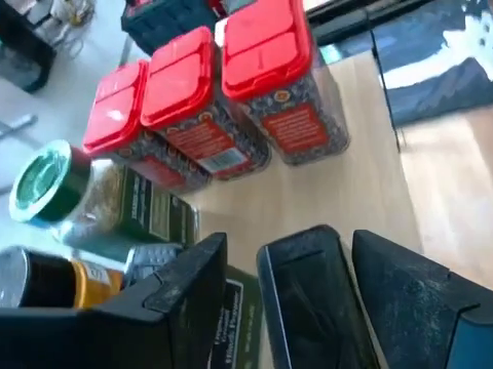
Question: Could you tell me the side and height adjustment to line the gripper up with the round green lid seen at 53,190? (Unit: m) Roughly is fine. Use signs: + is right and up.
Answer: (-0.11, +0.00)

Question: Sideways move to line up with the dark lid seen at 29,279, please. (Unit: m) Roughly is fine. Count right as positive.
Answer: -0.10

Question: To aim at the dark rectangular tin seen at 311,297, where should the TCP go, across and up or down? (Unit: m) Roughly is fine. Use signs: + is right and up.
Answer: (+0.01, -0.01)

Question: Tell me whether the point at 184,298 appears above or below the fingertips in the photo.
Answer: below

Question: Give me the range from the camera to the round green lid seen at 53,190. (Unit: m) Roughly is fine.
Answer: 0.15

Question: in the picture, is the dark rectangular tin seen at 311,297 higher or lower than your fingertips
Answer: lower

